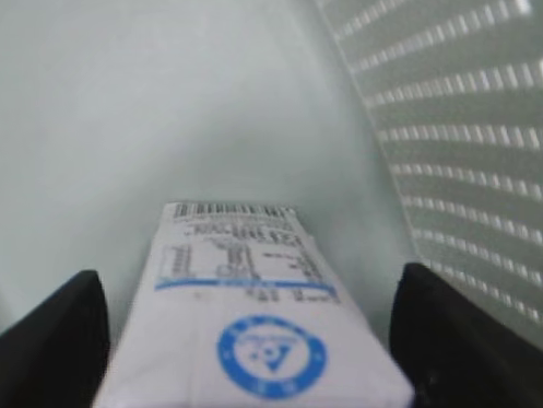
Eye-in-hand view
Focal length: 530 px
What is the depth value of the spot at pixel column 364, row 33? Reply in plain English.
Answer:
Seen from the camera, the spot at pixel column 364, row 33 lies at a depth of 142 mm.
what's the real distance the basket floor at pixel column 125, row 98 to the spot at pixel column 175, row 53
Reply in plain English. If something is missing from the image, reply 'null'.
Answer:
Taking depth into account, the basket floor at pixel column 125, row 98 and the spot at pixel column 175, row 53 are 19 mm apart.
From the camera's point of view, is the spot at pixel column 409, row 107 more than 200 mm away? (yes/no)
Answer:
No
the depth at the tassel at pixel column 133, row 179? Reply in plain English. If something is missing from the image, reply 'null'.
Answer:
null
